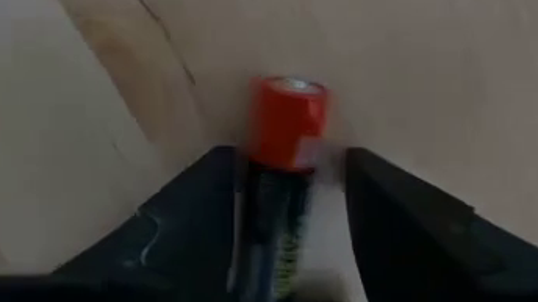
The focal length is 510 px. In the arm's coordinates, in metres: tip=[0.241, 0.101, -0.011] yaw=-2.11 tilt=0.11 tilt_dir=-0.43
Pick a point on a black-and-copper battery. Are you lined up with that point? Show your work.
Black-and-copper battery: pixel (290, 97)
Going straight down, the gripper lands at: (287, 164)
Gap right in the image: about -0.001 m
Gap up in the image: about 0.017 m
Image right, in the arm's axes = (cos(yaw), sin(yaw)) = (cos(-2.11), sin(-2.11)) = (-0.513, -0.858)
Image up, in the arm's axes = (-sin(yaw), cos(yaw)) = (0.858, -0.513)
Move = gap right * image right + gap up * image up = -0.001 * (-0.513, -0.858) + 0.017 * (0.858, -0.513) = (0.015, -0.008) m
Goal = tip + move = (0.241, 0.101) + (0.015, -0.008) = (0.256, 0.093) m
Distance to move = sqrt(0.015^2 + (-0.008)^2) = 0.017 m
Lined up (within 0.02 m)? 0.017 < 0.02, so yes
